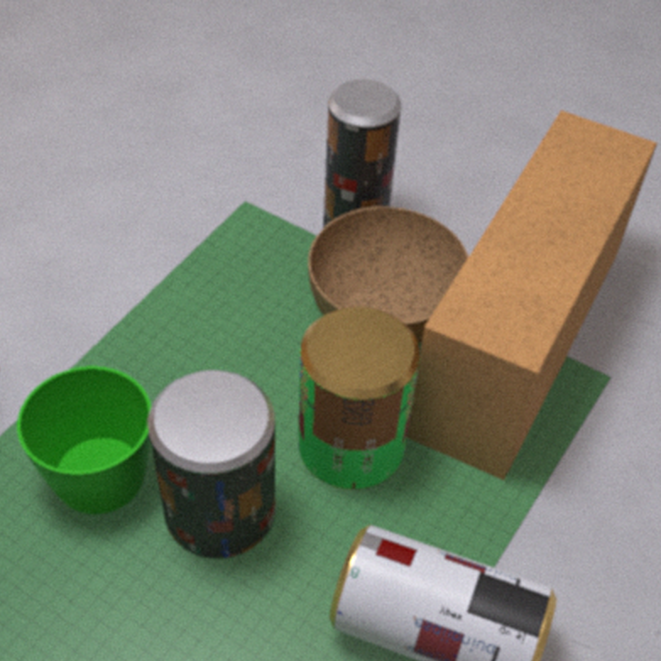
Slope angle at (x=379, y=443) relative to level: 90°
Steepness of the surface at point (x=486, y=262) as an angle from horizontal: 0°
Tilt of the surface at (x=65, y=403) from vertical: 9°
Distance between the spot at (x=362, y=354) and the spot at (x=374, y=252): 7.7 inches
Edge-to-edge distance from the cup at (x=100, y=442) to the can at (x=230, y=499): 0.3 inches
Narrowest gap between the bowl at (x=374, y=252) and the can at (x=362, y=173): 0.4 inches
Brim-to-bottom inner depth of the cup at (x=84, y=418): 2.5 inches
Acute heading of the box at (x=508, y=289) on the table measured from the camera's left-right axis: 62°
